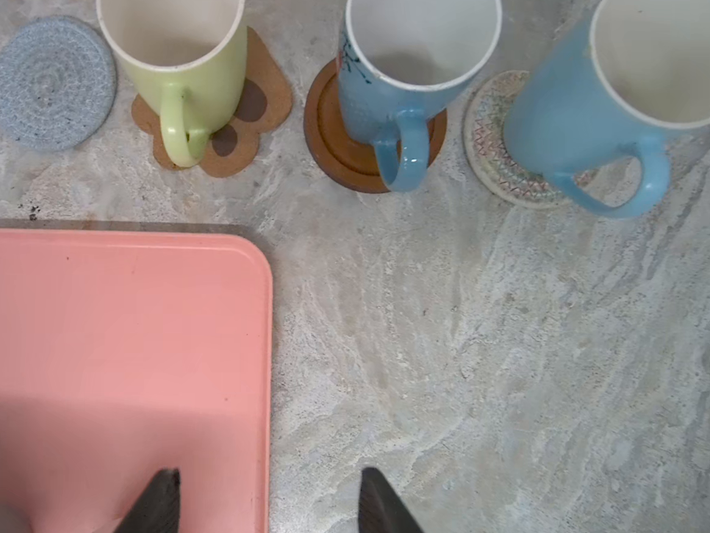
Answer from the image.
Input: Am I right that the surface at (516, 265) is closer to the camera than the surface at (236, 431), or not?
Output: no
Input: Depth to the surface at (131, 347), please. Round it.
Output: 28 cm or so.
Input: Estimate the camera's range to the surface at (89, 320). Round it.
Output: It's about 27 cm away.
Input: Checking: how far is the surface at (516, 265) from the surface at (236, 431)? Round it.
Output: Around 24 cm.
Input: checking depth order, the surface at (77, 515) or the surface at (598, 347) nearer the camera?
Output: That's the surface at (77, 515).
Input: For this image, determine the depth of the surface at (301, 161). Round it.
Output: It's roughly 32 cm from the lens.
